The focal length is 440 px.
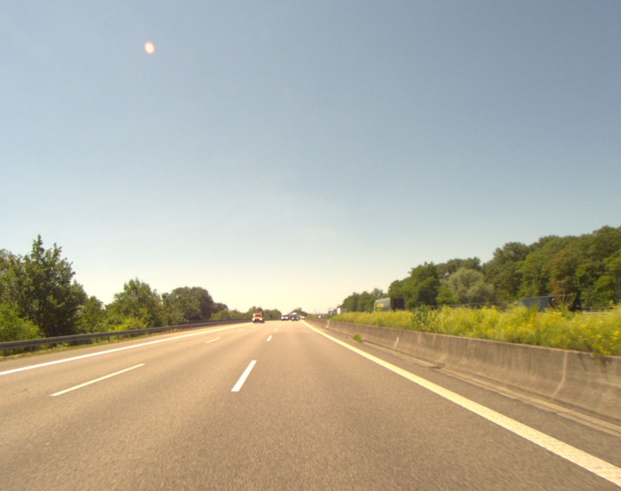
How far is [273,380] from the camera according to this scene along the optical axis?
1040 centimetres

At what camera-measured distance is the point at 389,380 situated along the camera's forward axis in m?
10.1

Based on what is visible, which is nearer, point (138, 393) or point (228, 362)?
point (138, 393)

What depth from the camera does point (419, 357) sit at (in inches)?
540

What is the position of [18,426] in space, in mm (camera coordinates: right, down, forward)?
(-4695, 2864, 6214)

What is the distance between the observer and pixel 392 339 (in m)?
18.0

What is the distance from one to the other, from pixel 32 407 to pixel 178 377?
13.9 feet

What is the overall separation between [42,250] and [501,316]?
99.6ft

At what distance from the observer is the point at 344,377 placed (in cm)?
1073

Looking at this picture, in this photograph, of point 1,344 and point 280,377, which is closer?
point 280,377

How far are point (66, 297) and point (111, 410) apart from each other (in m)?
29.9

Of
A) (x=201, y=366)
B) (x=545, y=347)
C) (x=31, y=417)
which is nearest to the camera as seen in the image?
(x=31, y=417)

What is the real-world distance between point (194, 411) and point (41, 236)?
29661mm

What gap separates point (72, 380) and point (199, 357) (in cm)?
607

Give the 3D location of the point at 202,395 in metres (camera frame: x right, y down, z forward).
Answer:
(-2.31, 3.17, 8.71)

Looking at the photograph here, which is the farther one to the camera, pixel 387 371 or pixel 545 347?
pixel 387 371

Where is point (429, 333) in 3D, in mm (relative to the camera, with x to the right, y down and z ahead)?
(3782, 2905, 14246)

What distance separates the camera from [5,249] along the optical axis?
58558 mm

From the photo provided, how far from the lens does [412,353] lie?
1470 cm

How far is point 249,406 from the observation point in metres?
7.48

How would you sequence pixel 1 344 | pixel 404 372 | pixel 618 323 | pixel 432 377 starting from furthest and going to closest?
pixel 1 344, pixel 404 372, pixel 432 377, pixel 618 323

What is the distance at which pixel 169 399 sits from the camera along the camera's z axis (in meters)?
8.17

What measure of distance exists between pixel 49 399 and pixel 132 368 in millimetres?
5377
